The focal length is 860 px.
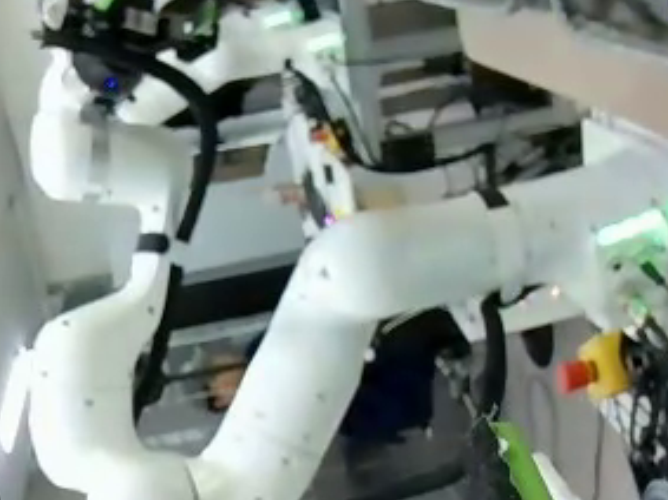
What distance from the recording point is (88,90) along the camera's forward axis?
0.89 metres

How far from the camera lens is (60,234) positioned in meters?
5.25

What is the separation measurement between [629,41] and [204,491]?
59.8 cm

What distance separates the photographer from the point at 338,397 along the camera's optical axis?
876mm

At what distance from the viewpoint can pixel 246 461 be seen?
2.836 ft

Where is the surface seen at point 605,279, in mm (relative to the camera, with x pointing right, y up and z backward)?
(298, -33, -917)

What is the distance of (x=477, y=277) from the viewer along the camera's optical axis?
2.877 feet

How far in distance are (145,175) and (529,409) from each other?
322.6cm

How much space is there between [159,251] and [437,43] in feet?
5.24

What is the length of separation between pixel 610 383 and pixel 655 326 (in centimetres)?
17.9

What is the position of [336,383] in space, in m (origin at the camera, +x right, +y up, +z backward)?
(0.004, -0.135, -0.872)

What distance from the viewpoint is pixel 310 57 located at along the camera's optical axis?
236.7cm

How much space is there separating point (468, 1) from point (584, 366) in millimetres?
518

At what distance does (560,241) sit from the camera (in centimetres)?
89.7

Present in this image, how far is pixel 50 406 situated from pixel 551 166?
7.065 feet

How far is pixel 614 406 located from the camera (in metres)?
1.11

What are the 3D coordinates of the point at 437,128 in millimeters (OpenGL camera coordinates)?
(305, 348, -2479)

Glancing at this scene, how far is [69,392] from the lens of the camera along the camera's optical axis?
2.787ft
